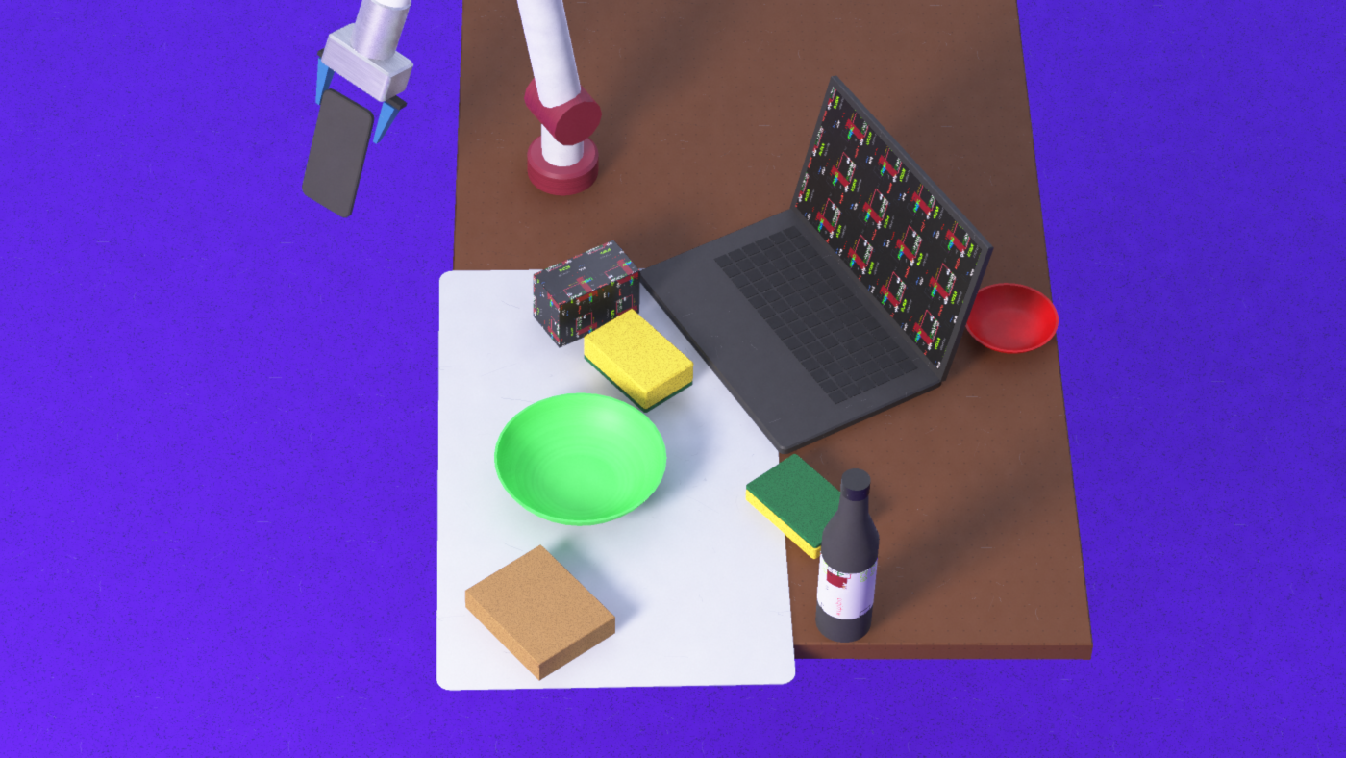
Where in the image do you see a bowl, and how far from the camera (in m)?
[1011,318], 4.174 m

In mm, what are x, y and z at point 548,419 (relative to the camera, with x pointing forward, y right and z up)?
(4020, -139, -46)

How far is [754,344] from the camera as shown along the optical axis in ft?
13.53

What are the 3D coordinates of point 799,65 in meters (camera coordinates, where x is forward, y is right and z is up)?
(4.465, 0.156, 0.387)

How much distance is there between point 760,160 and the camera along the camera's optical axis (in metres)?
4.35

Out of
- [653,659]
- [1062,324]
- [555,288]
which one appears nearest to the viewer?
[653,659]

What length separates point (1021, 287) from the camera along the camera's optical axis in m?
4.18

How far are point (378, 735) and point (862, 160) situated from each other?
3.752ft

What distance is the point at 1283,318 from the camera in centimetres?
533.2

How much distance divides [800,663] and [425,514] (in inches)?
22.72

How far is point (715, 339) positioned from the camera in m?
4.13

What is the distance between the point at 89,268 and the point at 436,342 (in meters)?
0.54

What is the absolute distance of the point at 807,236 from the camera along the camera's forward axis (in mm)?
4245

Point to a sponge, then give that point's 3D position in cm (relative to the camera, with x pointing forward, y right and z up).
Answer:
(795,501), at (395.0, 13.4, -13.4)

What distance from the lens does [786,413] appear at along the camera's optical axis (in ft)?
13.30

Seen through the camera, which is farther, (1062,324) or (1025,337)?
(1062,324)

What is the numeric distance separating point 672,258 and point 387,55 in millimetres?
446

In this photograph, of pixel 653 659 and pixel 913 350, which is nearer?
pixel 653 659

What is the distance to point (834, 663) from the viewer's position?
192.04 inches
